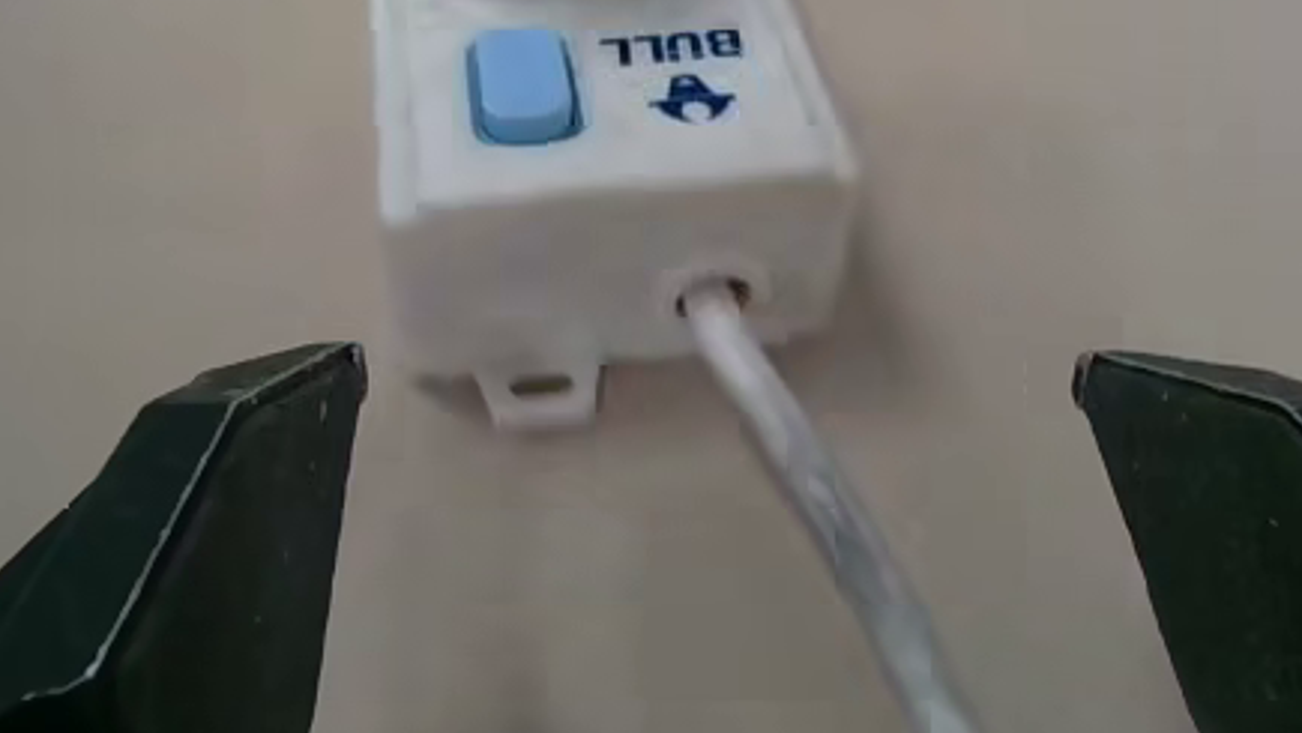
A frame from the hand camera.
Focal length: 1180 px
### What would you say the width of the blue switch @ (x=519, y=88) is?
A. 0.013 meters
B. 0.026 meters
A

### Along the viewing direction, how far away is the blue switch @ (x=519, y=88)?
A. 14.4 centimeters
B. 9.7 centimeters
A

